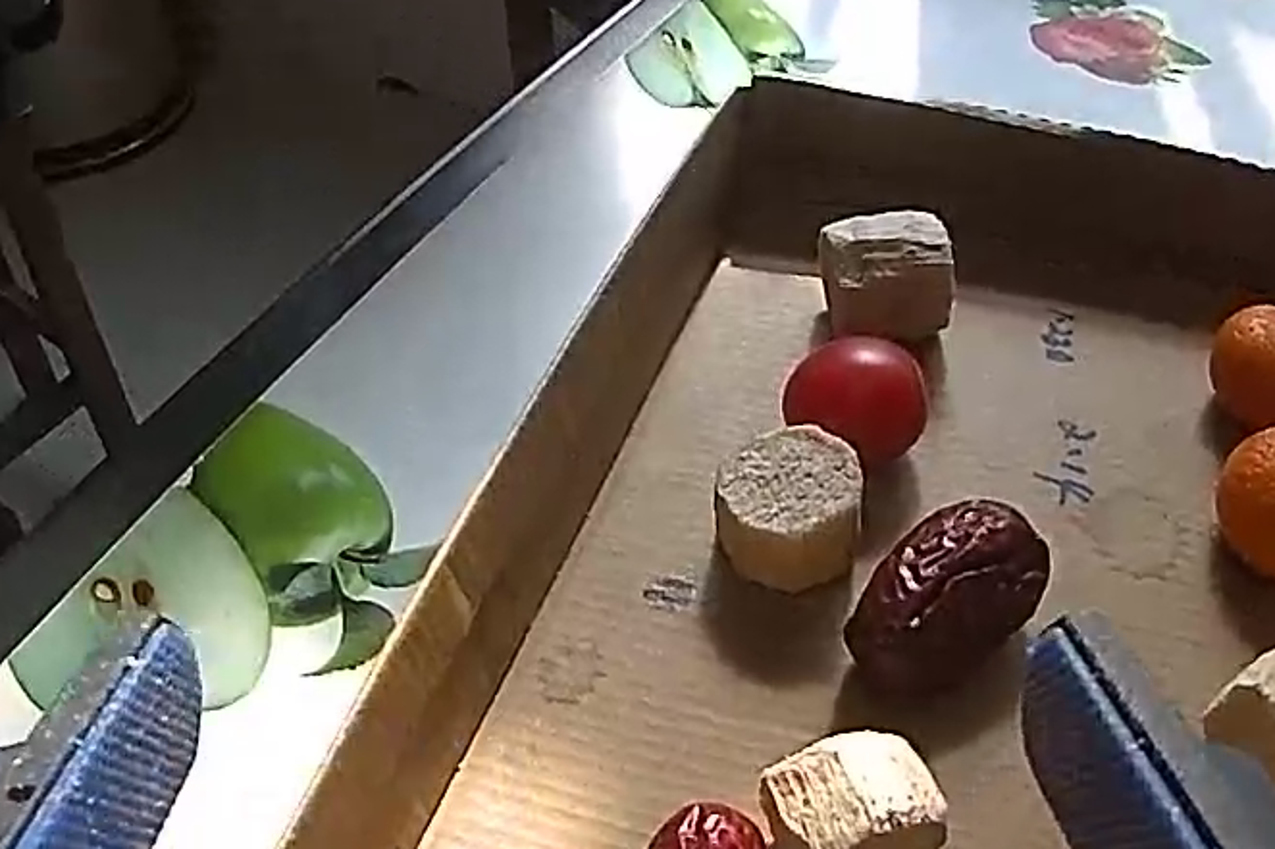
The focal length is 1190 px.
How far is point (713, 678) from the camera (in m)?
0.224
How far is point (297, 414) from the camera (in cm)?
26.1
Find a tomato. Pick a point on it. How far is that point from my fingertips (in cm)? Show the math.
Where the fingertips would meet: pixel (612, 607), depth ≈ 13.1 cm
Tomato: pixel (859, 385), depth ≈ 25.3 cm
Ahead = object depth - fingertip depth = 25.3 - 13.1 = 12.2 cm
Right of the fingertips ≈ 5.4 cm
Down from the fingertips ≈ -1.6 cm
Distance = √(ahead² + right² + down²) = √(12.2² + 5.4² + (-1.6)²) = 13.4 cm
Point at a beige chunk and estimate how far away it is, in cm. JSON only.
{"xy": [859, 813], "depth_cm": 17.2}
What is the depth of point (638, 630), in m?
0.235
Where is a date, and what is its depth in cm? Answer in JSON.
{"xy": [956, 586], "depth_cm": 20.9}
